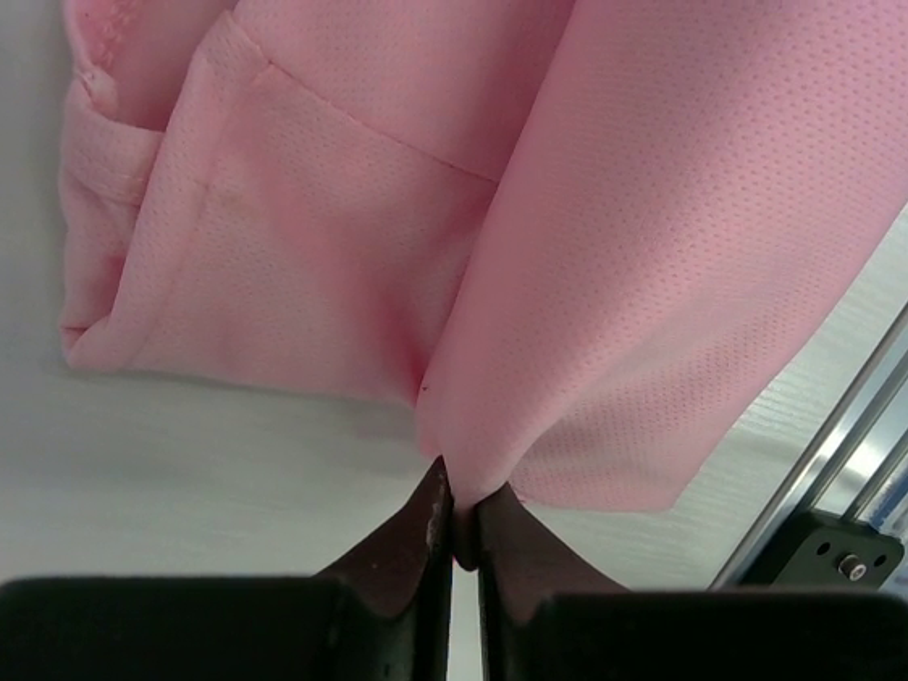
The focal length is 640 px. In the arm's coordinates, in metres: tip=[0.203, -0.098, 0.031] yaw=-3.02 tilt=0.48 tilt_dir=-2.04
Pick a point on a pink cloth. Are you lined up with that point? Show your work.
Pink cloth: pixel (558, 225)
Where the gripper would land: (433, 412)
Gap right in the picture ≈ 0.013 m
Gap up in the picture ≈ 0.060 m
Picture right, in the arm's axes = (cos(yaw), sin(yaw)) = (cos(-3.02), sin(-3.02)) = (-0.993, -0.121)
Picture up, in the arm's axes = (-sin(yaw), cos(yaw)) = (0.121, -0.993)
Move = gap right · picture right + gap up · picture up = 0.013 · (-0.993, -0.121) + 0.060 · (0.121, -0.993) = (-0.006, -0.061) m
Goal = tip + move = (0.203, -0.098) + (-0.006, -0.061) = (0.197, -0.159) m
Length of the move = √((-0.006)² + (-0.061)²) = 0.061 m
Lined up (within 0.02 m)? 0.061 ≥ 0.02, so no
